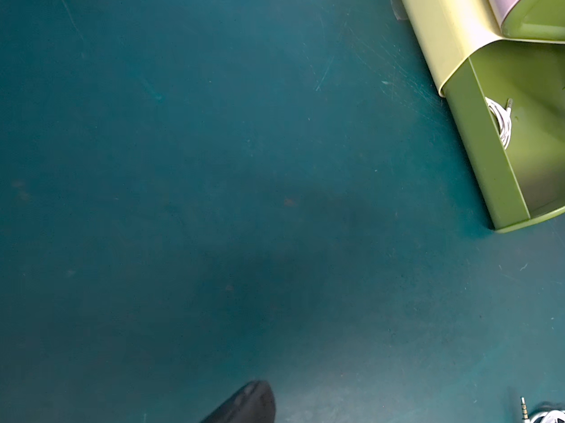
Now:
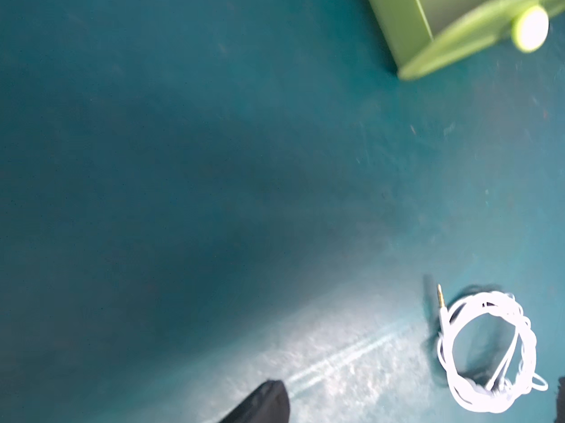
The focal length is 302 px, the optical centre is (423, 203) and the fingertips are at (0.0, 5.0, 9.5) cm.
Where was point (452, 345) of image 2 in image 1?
out of view
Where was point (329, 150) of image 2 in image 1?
[448, 279]
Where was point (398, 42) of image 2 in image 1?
[500, 212]
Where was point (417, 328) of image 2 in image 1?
out of view
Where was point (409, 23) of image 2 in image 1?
[513, 205]
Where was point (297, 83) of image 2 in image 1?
[432, 234]
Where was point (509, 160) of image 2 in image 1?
out of view
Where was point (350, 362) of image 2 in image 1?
out of view
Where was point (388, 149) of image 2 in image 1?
[484, 281]
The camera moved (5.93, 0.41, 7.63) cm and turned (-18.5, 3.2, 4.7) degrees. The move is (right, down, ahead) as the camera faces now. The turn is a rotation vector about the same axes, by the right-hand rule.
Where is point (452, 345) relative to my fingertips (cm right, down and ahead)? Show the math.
In image 1: out of view, so can't triangulate
Depth ≈ 19.3 cm
Right of the camera ≈ 1.8 cm
Down from the camera ≈ 8.5 cm
Offset = (right, down, depth) − fingertips = (1.8, 8.5, 19.3) − (0.0, 5.0, 9.5) = (1.8, 3.5, 9.8) cm
Would closing now pinch that exact spot? no
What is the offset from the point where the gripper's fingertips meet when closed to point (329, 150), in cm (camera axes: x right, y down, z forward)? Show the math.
In image 1: (448, 279)
Lens distortion: small
With the camera's turn undone = (448, 279) rotated by (18.5, -3.2, -4.7) degrees = (433, 178)
Shift in x = 433 − 329 = 104 px
Pixels from centre = 433 − 423 = 10 px
Depth = (focal length × move right − pixels from centre × move ahead) ÷ shift = (302 × 5.93 − 10 × 7.63) ÷ 104 = (1790.86 − 76.3) ÷ 104 = 1714.56 ÷ 104 = 16.5 cm
Right of the camera ≈ -5.1 cm
Down from the camera ≈ -2.7 cm
Offset = (right, down, depth) − fingertips = (-5.1, -2.7, 16.5) − (0.0, 5.0, 9.5) = (-5.1, -7.7, 7.0) cm
Would closing now pinch that exact spot? no
